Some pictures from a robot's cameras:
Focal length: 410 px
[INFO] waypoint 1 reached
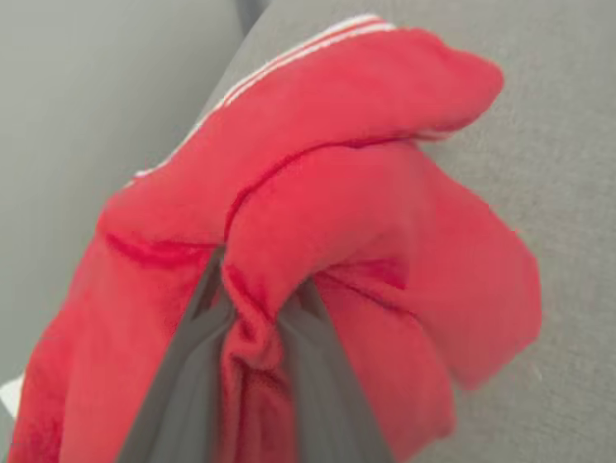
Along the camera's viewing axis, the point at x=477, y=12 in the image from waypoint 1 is 28.1 centimeters out.
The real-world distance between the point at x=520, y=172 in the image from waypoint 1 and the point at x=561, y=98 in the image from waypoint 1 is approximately 6.0 centimeters.
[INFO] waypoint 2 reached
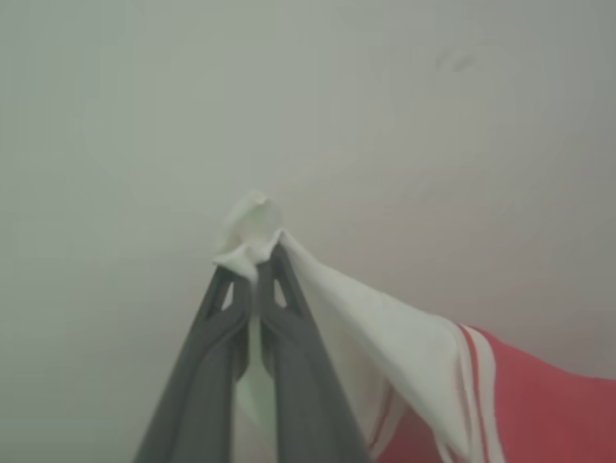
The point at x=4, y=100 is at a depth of 21.8 centimeters.
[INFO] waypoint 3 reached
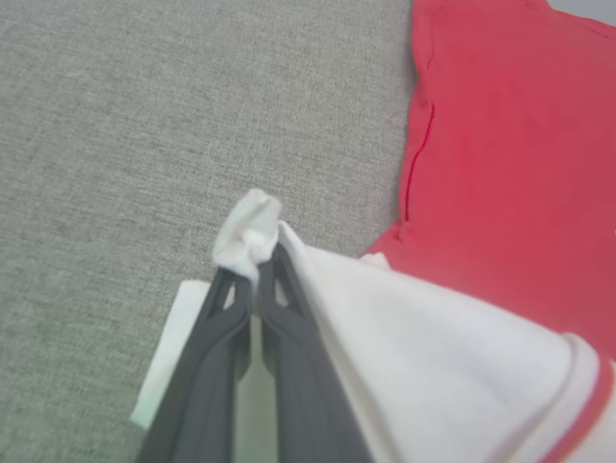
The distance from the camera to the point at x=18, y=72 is 14.1 centimeters.
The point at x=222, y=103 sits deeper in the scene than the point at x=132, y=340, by 5.0 centimeters.
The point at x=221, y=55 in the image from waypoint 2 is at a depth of 22.6 centimeters.
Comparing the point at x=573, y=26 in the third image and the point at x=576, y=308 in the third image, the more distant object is the point at x=573, y=26 in the third image.
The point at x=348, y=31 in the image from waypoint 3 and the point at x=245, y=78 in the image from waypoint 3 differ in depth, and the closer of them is the point at x=245, y=78 in the image from waypoint 3.
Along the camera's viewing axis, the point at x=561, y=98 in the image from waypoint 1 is 24.4 centimeters out.
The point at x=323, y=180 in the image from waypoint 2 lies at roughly 26.5 centimeters from the camera.
